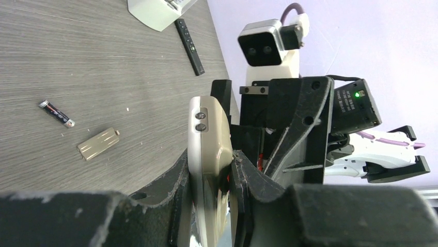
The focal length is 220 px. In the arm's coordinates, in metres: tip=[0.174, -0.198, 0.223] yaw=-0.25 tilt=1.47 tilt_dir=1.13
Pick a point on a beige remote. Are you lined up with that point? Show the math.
Beige remote: pixel (208, 149)
Going straight down, the gripper lands at: (44, 186)
Error right in the picture ≈ -0.042 m (measured parallel to the ground, though from here the point appears right of the landing spot)
Error up in the picture ≈ -0.017 m (measured parallel to the ground, though from here the point appears above the landing spot)
Picture right, in the arm's axes = (cos(yaw), sin(yaw)) = (cos(-0.25), sin(-0.25)) = (0.969, -0.247)
Picture up, in the arm's axes = (-sin(yaw), cos(yaw)) = (0.247, 0.969)
Move = error right * picture right + error up * picture up = -0.042 * (0.969, -0.247) + (-0.017) * (0.247, 0.969) = (-0.045, -0.006) m
New position = tip + move = (0.174, -0.198) + (-0.045, -0.006) = (0.129, -0.204) m
Length of the move = sqrt((-0.045)^2 + (-0.006)^2) = 0.045 m
Lined up (within 0.02 m)? 0.045 >= 0.02, so no
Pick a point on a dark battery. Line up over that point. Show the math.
Dark battery: pixel (57, 113)
Going straight down, the gripper lands at: (44, 186)
Error right in the picture ≈ -0.019 m (measured parallel to the ground, though from here the point appears right of the landing spot)
Error up in the picture ≈ 0.081 m
Picture right, in the arm's axes = (cos(yaw), sin(yaw)) = (cos(-0.25), sin(-0.25)) = (0.969, -0.247)
Picture up, in the arm's axes = (-sin(yaw), cos(yaw)) = (0.247, 0.969)
Move = error right * picture right + error up * picture up = -0.019 * (0.969, -0.247) + 0.081 * (0.247, 0.969) = (0.002, 0.083) m
New position = tip + move = (0.174, -0.198) + (0.002, 0.083) = (0.176, -0.115) m
Length of the move = sqrt(0.002^2 + 0.083^2) = 0.083 m
Lined up before the move (within 0.02 m)? 0.083 >= 0.02, so no
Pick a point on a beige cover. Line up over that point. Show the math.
Beige cover: pixel (98, 144)
Going straight down, the gripper lands at: (44, 186)
Error right in the picture ≈ 0.045 m
Error up in the picture ≈ 0.065 m
Picture right, in the arm's axes = (cos(yaw), sin(yaw)) = (cos(-0.25), sin(-0.25)) = (0.969, -0.247)
Picture up, in the arm's axes = (-sin(yaw), cos(yaw)) = (0.247, 0.969)
Move = error right * picture right + error up * picture up = 0.045 * (0.969, -0.247) + 0.065 * (0.247, 0.969) = (0.060, 0.052) m
New position = tip + move = (0.174, -0.198) + (0.060, 0.052) = (0.234, -0.146) m
Length of the move = sqrt(0.060^2 + 0.052^2) = 0.079 m
Lined up before the move (within 0.02 m)? 0.079 >= 0.02, so no
